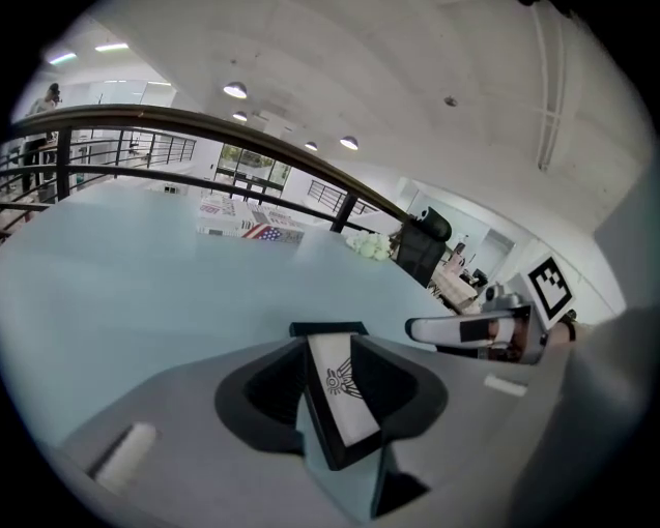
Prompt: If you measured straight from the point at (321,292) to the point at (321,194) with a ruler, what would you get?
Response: 597 cm

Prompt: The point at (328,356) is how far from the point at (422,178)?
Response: 400 cm

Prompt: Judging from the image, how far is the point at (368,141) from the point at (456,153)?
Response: 263 cm

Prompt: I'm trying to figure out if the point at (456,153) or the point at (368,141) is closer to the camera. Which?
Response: the point at (456,153)

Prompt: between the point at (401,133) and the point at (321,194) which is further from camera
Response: the point at (321,194)

